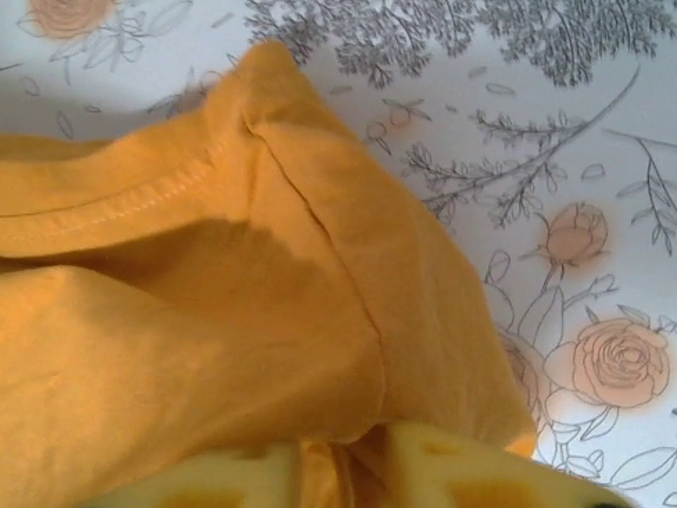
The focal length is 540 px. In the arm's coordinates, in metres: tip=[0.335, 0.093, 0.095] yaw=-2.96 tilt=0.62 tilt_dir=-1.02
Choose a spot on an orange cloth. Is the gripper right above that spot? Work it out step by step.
Orange cloth: at (217, 276)
Spot straight below the gripper: (346, 447)
Gap right in the image ≈ -0.045 m
Gap up in the image ≈ 0.034 m
Image right, in the arm's axes = (cos(yaw), sin(yaw)) = (cos(-2.96), sin(-2.96)) = (-0.984, -0.181)
Image up, in the arm's axes = (-sin(yaw), cos(yaw)) = (0.181, -0.984)
Move = gap right · image right + gap up · image up = -0.045 · (-0.984, -0.181) + 0.034 · (0.181, -0.984) = (0.050, -0.025) m
Target = tip + move = (0.335, 0.093) + (0.050, -0.025) = (0.385, 0.068) m
Distance to move = √(0.050² + (-0.025)²) = 0.056 m
Lined up (within 0.02 m)? 0.056 ≥ 0.02, so no
